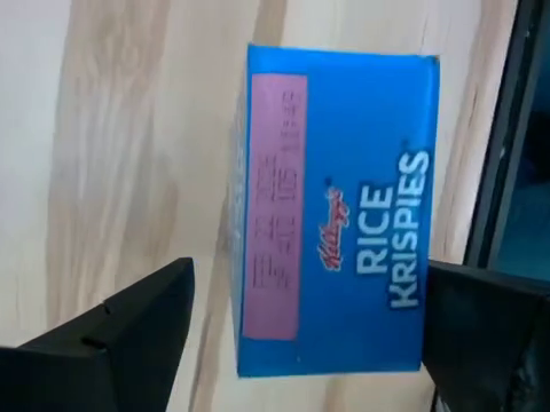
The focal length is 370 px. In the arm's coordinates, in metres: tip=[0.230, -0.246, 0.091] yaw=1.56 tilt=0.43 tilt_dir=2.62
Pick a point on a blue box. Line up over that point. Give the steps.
Blue box: at (335, 212)
Going straight down, the gripper lands at: (289, 273)
Offset right in the picture ≈ -0.002 m
Offset up in the picture ≈ 0.018 m
Picture right, in the arm's axes = (cos(yaw), sin(yaw)) = (cos(1.56), sin(1.56)) = (0.011, 1.000)
Picture up, in the arm's axes = (-sin(yaw), cos(yaw)) = (-1.000, 0.011)
Move = offset right × picture right + offset up × picture up = -0.002 × (0.011, 1.000) + 0.018 × (-1.000, 0.011) = (-0.018, -0.002) m
Target = tip + move = (0.230, -0.246) + (-0.018, -0.002) = (0.212, -0.248) m
Distance to move = √((-0.018)² + (-0.002)²) = 0.018 m
Lined up to begin with (within 0.02 m)? 0.018 < 0.02, so yes
